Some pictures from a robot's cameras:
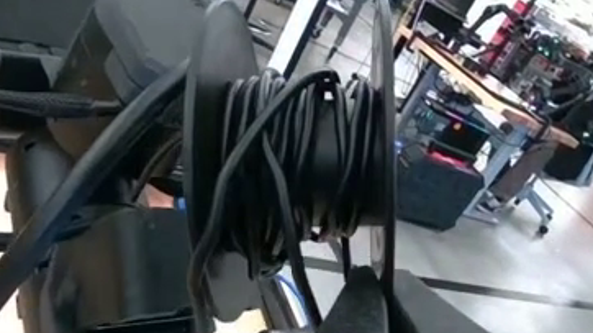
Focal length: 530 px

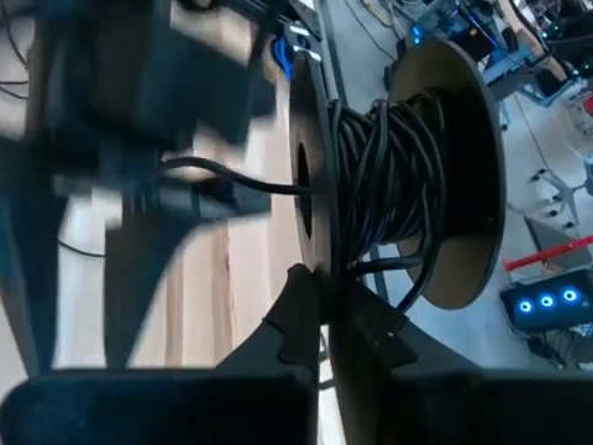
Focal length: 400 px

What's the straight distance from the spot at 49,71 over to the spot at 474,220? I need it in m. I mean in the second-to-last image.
3.43 meters
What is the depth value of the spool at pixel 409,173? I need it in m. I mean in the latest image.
0.11 meters
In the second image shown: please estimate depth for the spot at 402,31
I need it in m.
3.28 meters
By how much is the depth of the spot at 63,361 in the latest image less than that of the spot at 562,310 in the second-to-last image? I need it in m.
2.58 meters
